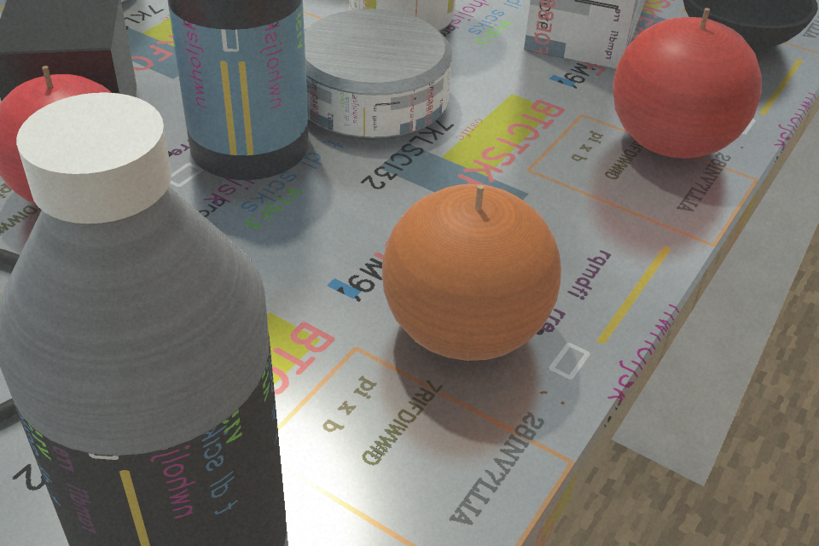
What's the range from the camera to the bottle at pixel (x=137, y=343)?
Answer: 21.0 centimetres
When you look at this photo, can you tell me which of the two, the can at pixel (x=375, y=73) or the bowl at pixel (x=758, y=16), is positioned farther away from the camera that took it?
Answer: the bowl
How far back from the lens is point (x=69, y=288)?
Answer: 20.6 centimetres
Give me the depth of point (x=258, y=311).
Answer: 23.4 centimetres
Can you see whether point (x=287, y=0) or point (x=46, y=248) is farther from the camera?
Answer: point (x=287, y=0)
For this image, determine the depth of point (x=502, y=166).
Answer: 48.4 centimetres
